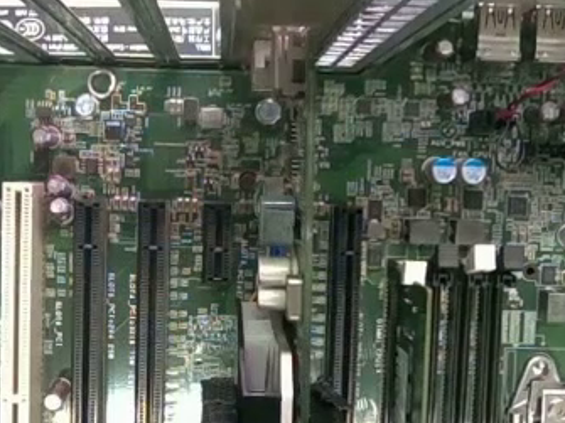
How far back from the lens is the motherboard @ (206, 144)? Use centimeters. 21cm
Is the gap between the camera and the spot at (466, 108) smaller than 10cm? no
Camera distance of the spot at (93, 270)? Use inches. 8in
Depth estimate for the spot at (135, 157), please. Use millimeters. 212mm
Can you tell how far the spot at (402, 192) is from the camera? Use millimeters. 220mm
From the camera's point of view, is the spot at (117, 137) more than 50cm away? no
